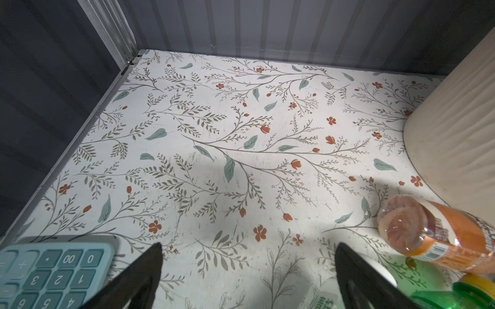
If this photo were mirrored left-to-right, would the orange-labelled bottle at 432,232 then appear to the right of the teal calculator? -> No
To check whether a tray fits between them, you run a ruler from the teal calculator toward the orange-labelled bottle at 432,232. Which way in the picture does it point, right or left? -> Right
